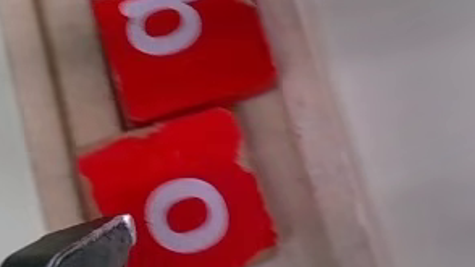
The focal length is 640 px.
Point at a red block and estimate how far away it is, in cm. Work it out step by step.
Pixel: (180, 23)
Endpoints: (107, 56), (257, 15)
Size in pixels = sqrt((257 - 107)^2 + (56 - 15)^2) = 156 px
Real size: about 3.1 cm
Distance from the camera = focal length * real size / size in pixels = 640 * 3.1 / 156 = 12.7 cm
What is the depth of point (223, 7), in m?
0.127
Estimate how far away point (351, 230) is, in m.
0.128
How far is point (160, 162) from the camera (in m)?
0.119
